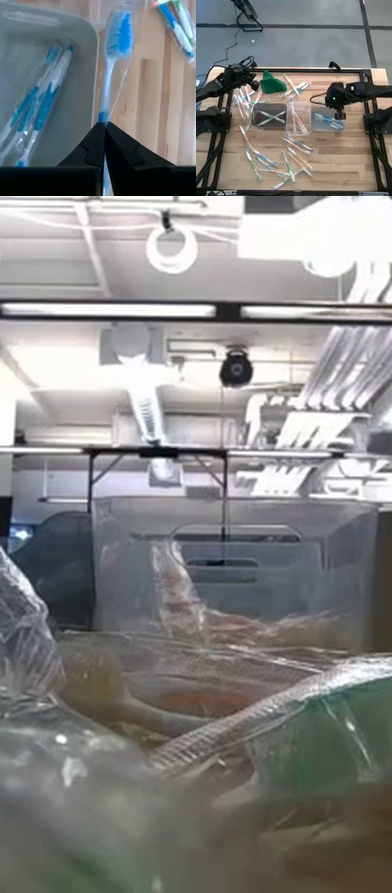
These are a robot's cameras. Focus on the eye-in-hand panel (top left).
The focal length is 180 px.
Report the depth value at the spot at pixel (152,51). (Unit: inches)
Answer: 11.6in, roughly.
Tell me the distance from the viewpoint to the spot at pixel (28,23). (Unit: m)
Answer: 0.195m.
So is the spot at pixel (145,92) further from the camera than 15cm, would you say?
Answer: Yes.
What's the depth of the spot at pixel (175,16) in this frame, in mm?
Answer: It's about 302mm away.
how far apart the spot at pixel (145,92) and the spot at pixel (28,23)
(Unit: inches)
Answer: Roughly 7.9in in a straight line.
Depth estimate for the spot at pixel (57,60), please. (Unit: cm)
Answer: 23.7cm, roughly.
